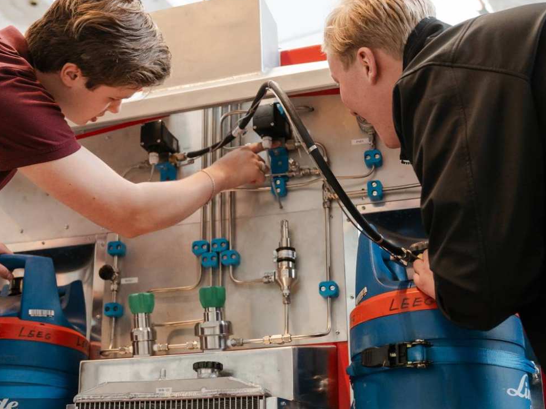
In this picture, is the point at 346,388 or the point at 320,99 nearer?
the point at 346,388

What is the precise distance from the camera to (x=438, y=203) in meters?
1.23

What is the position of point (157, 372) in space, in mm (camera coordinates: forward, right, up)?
(2114, -287, -417)

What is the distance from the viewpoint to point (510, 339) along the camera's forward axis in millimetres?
1841

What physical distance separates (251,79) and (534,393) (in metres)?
1.13

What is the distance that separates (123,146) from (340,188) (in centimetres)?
95

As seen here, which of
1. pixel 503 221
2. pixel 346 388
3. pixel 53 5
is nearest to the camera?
pixel 503 221

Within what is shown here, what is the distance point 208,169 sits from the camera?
85.4 inches

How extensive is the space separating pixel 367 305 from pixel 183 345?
28.7 inches

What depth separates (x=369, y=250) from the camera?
2.05m

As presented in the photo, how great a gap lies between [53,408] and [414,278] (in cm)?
99

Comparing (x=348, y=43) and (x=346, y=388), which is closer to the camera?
(x=348, y=43)

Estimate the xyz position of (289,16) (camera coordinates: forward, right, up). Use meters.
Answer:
(7.41, 0.14, 1.63)

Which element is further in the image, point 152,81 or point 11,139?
point 152,81

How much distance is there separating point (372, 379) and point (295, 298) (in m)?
0.59

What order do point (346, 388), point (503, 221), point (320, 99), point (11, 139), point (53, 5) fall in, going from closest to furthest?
point (503, 221), point (11, 139), point (53, 5), point (346, 388), point (320, 99)

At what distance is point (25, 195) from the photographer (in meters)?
2.80

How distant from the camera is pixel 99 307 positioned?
257 centimetres

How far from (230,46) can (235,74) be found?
107 millimetres

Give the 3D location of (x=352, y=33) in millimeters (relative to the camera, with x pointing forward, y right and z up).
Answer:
(1598, 148, 320)

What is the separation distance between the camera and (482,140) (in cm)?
117

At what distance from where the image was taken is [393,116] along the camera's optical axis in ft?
4.81

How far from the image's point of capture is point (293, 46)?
319 inches
